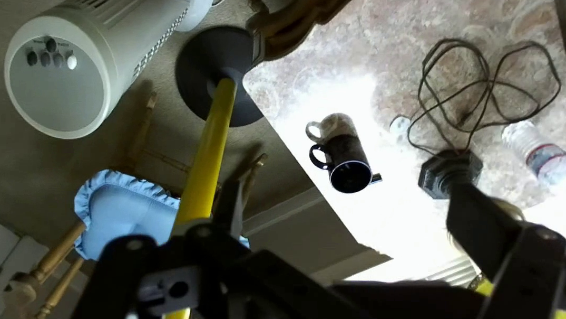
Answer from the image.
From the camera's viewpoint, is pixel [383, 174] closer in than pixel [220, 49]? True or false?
true

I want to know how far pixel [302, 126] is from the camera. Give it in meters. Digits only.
0.784

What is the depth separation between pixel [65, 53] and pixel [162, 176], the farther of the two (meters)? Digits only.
0.809

